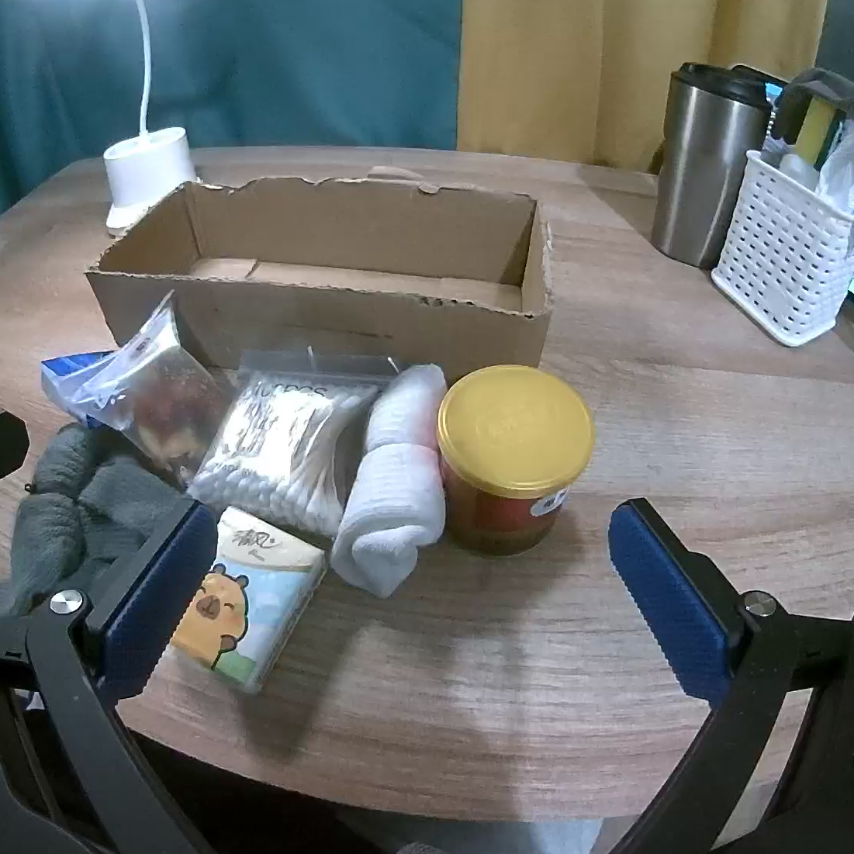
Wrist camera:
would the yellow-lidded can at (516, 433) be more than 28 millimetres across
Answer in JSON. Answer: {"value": true}
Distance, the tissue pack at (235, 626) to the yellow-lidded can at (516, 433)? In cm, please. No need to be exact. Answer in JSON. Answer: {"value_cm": 12}
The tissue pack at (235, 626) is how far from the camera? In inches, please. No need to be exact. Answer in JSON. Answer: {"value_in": 6}
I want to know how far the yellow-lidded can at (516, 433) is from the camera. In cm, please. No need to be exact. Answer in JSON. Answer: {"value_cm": 16}
